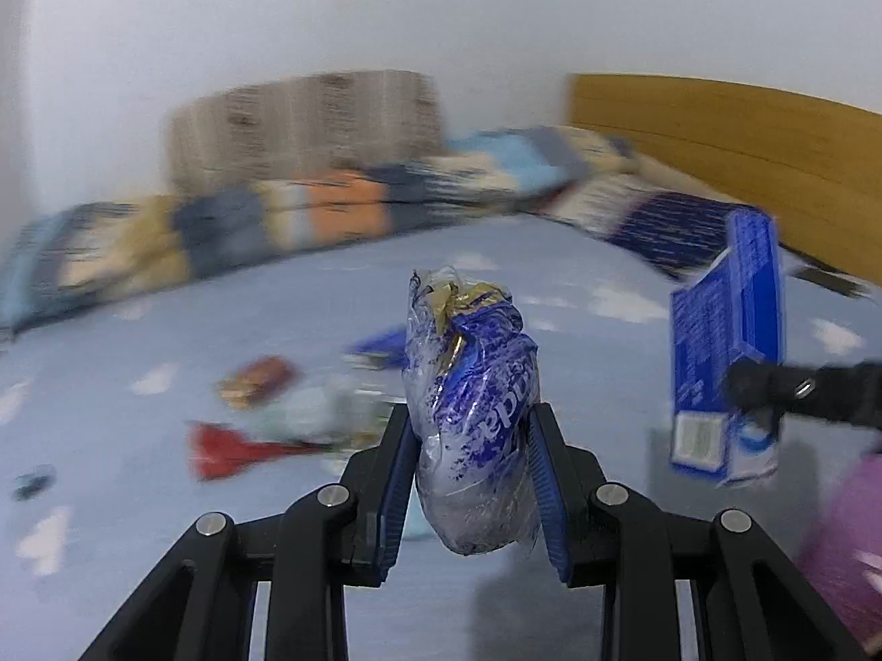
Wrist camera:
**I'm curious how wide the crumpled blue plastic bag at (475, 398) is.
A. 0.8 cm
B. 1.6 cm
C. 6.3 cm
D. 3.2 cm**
D

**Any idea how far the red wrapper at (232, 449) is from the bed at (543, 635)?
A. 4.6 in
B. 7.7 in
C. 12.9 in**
C

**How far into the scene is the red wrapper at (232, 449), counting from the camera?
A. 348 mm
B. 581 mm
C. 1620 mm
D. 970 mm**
A

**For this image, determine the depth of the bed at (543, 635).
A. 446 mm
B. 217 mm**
B

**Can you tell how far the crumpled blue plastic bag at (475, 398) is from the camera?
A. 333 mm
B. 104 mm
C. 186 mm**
B

